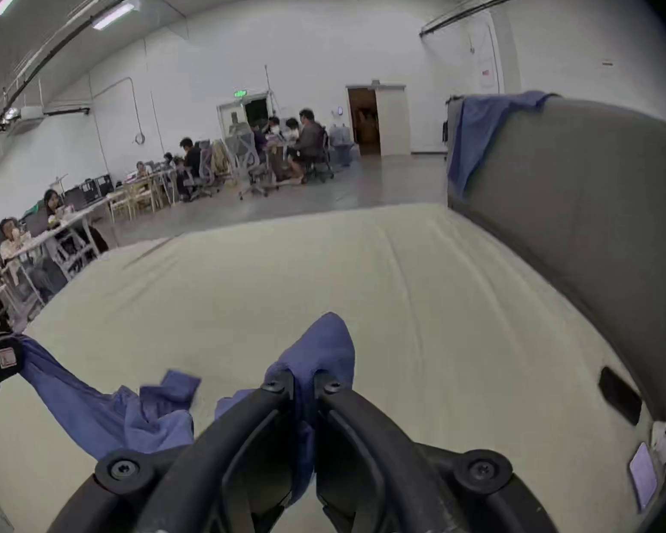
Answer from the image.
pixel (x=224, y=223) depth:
2.77m
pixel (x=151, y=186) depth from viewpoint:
3.95m
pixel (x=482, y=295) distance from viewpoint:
0.53m
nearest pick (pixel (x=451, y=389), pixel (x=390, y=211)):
Pixel (x=451, y=389)
